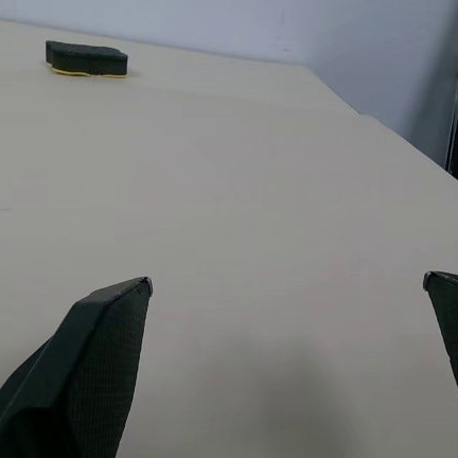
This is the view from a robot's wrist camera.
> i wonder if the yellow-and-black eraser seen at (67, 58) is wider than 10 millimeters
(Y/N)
Y
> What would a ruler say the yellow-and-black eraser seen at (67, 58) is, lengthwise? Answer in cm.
~7.8 centimeters
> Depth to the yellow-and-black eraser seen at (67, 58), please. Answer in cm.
~40.3 centimeters
